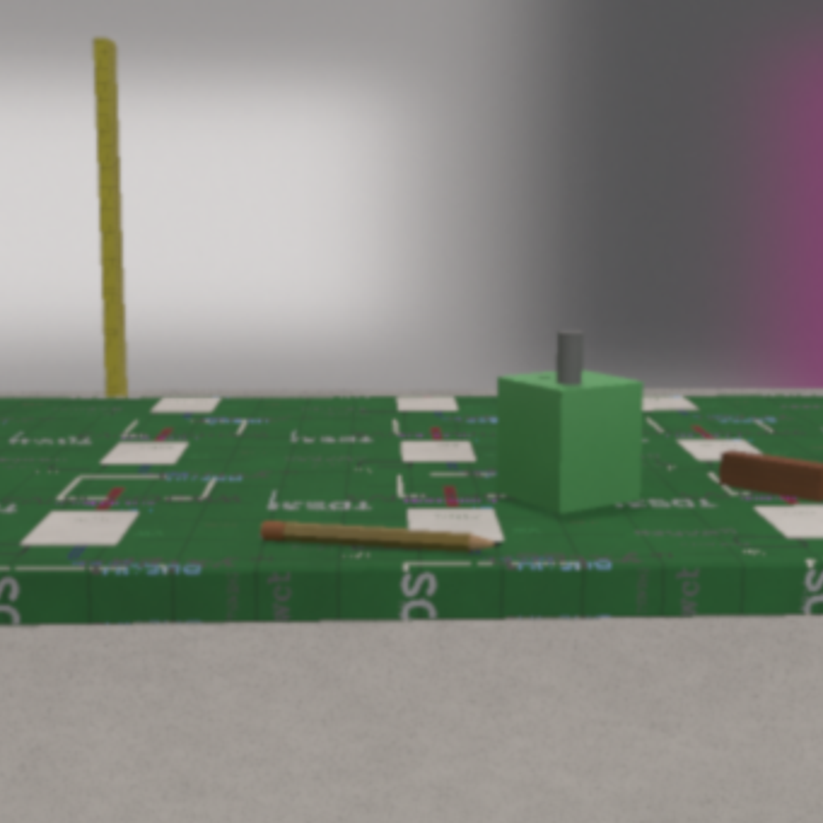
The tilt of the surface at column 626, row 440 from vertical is 0 degrees.
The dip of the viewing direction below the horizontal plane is 10 degrees.
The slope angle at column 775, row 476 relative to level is 89 degrees.
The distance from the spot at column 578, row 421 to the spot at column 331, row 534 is 17.3 centimeters.
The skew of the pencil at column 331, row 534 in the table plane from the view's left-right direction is 13 degrees.
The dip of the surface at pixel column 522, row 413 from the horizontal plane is 90 degrees.
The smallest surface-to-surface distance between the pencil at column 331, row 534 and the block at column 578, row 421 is 9.8 centimeters.
